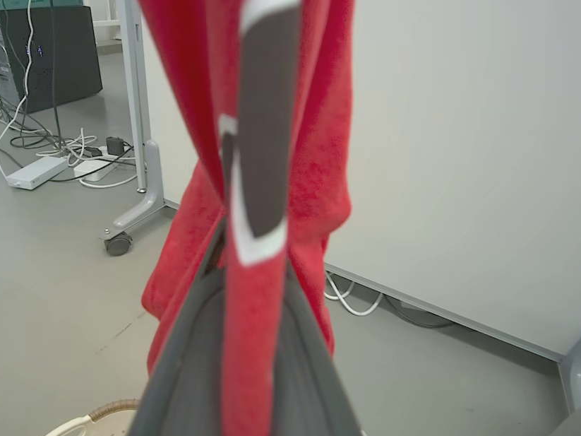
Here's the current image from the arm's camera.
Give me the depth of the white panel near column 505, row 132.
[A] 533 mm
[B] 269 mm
[A] 533 mm
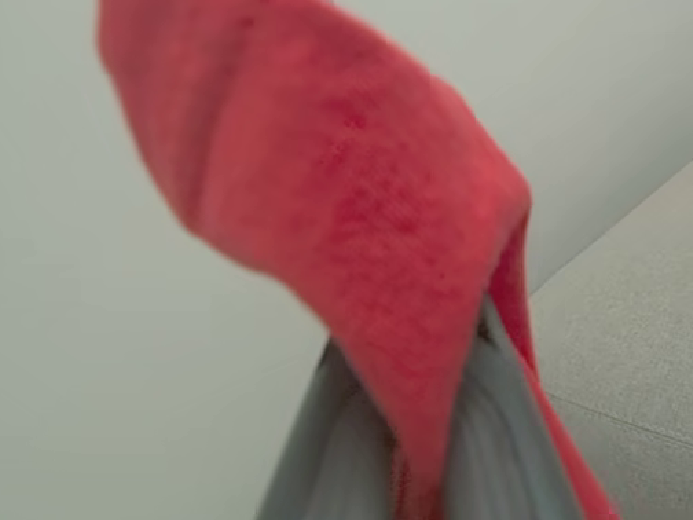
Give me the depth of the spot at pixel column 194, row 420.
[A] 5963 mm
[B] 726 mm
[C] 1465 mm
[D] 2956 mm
[B] 726 mm
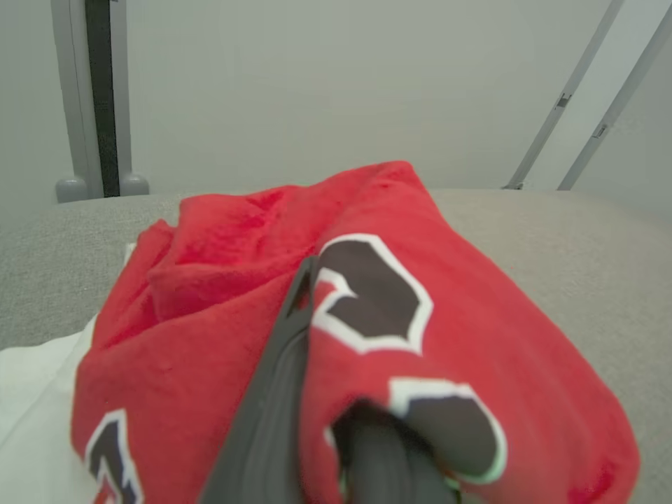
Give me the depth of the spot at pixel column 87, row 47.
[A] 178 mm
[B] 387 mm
[B] 387 mm
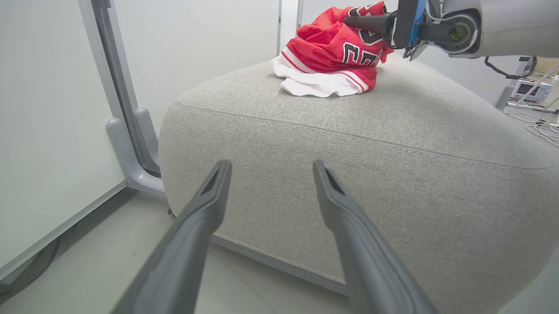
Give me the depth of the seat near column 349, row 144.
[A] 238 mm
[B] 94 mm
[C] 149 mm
[A] 238 mm
